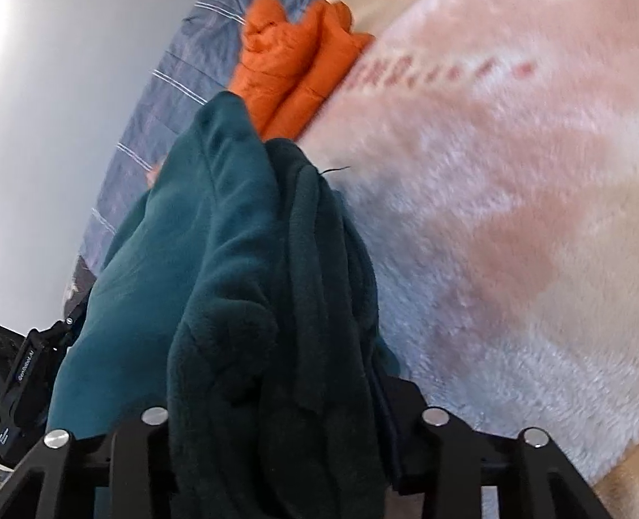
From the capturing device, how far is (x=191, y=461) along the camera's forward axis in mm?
68

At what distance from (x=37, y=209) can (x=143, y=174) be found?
0.708 meters

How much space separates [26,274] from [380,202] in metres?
2.010

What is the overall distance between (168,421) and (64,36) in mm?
1619

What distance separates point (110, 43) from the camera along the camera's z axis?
3.298 feet

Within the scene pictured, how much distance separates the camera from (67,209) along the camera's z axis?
1.286 meters

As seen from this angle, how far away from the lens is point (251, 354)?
8.8 cm

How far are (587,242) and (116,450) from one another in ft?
0.486

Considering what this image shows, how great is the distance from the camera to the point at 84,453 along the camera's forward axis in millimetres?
64

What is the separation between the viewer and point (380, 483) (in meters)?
0.074

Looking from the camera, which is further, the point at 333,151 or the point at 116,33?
the point at 116,33

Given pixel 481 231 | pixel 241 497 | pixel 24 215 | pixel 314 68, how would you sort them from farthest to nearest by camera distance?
pixel 24 215 → pixel 314 68 → pixel 481 231 → pixel 241 497

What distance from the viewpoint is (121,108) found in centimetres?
113.7

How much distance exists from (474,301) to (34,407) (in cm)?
28.4

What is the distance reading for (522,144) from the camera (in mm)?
121

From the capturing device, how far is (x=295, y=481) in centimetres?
7.4

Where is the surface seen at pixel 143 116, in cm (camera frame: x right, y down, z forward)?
(-63.5, -52.4, 108.4)

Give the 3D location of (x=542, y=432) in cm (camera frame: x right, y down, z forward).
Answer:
(5.7, 4.3, 6.8)

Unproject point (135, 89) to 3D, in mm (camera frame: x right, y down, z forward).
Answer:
(-708, -671, 1112)

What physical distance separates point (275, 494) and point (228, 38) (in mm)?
1204

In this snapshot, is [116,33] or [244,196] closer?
[244,196]

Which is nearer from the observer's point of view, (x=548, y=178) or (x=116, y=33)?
(x=548, y=178)

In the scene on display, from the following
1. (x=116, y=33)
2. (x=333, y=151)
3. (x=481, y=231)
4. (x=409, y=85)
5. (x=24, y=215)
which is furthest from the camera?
(x=24, y=215)
